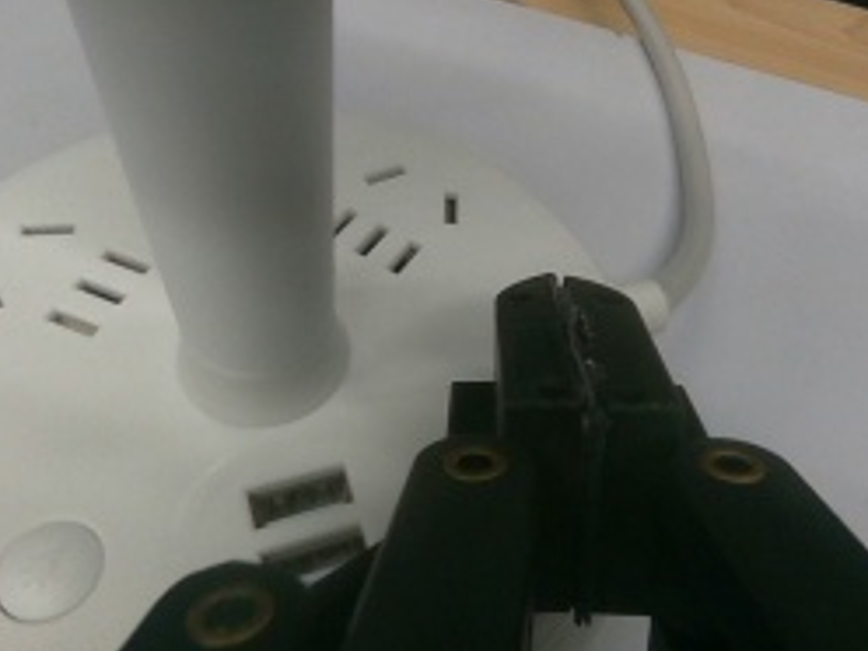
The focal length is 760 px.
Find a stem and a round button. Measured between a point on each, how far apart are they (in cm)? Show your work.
Stem: at (215, 117), depth ~ 6.8 cm
Round button: at (50, 572), depth ~ 9.1 cm
Difference in the image plane ~ 5.6 cm
Depth difference = 9.1 - 6.8 = 2.3 cm
Total distance = sqrt(difference in the image plane**2 + depth difference**2) = sqrt(5.6**2 + 2.3**2) = 6.1 cm
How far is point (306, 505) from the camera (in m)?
0.099
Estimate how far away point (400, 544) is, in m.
0.061
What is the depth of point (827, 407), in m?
0.159
